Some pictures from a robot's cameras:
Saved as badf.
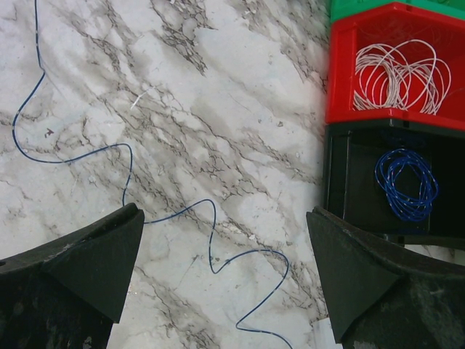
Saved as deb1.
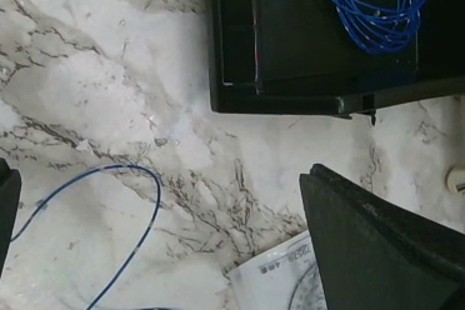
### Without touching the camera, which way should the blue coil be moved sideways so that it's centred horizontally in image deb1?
left

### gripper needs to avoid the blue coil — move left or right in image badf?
left

